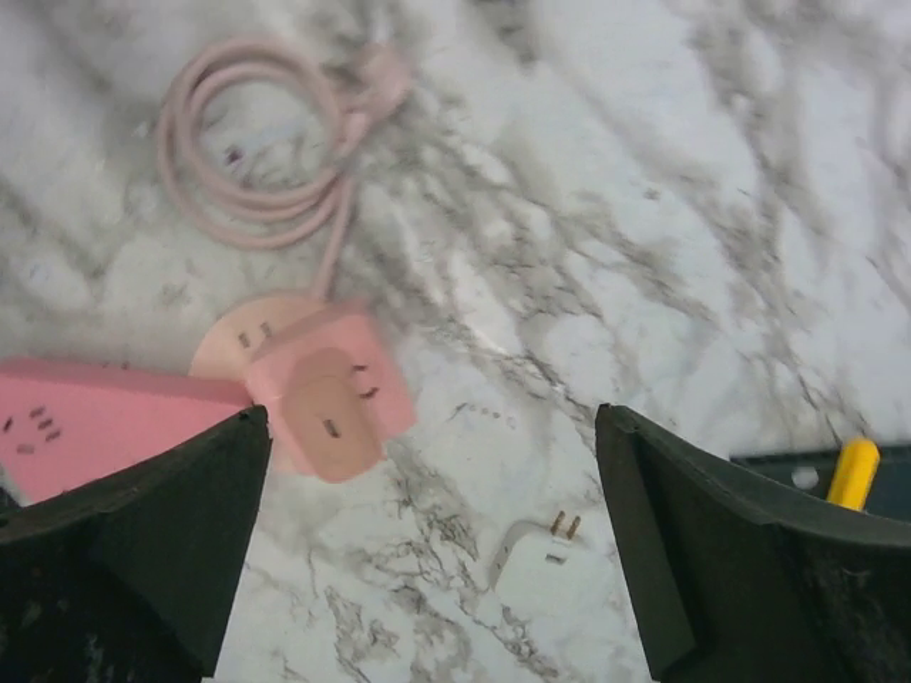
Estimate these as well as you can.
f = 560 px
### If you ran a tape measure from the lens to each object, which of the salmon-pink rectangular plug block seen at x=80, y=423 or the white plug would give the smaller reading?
the salmon-pink rectangular plug block

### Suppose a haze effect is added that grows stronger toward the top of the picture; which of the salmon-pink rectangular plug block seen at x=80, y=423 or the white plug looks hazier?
the salmon-pink rectangular plug block

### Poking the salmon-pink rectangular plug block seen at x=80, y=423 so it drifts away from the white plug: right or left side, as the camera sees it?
right

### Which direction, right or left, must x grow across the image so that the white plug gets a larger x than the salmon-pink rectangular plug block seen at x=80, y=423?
right

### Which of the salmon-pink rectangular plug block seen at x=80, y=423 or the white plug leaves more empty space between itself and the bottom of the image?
the salmon-pink rectangular plug block

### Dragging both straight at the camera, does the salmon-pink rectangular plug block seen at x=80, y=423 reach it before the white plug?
yes

